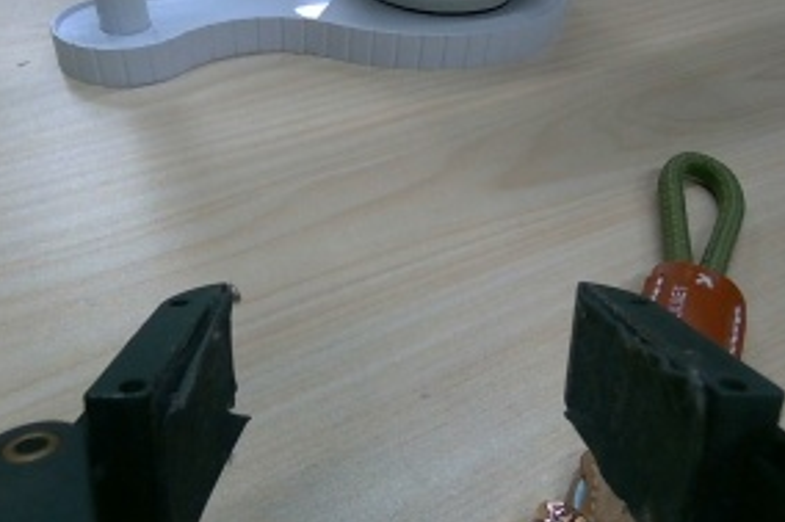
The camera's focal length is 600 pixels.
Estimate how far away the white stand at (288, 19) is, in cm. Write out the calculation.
True span ≈ 22.1 cm
Opposite edges: (59, 19), (562, 19)
Apparent span = 562 - 59 = 503 px
Depth = focal length * true span / apparent span = 600 * 22.1 / 503 = 26.4 cm
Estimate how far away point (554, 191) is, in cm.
20.0
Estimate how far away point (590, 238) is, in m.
0.18
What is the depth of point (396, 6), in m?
0.27
